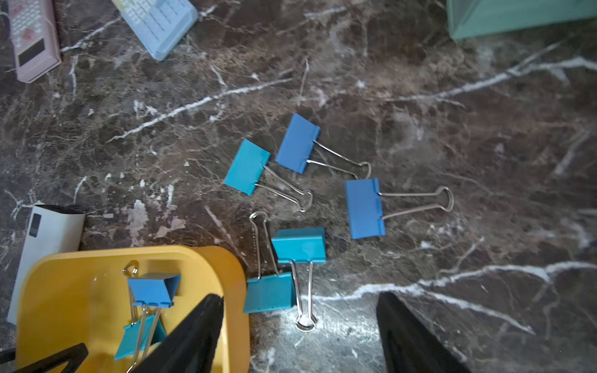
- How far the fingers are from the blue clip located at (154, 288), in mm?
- 217 millimeters
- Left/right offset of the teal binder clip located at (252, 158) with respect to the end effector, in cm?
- 5.0 centimeters left
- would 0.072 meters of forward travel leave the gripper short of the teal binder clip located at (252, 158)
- yes
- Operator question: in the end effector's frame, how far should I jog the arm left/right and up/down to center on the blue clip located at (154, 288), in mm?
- 159 millimeters left, then 110 millimeters down
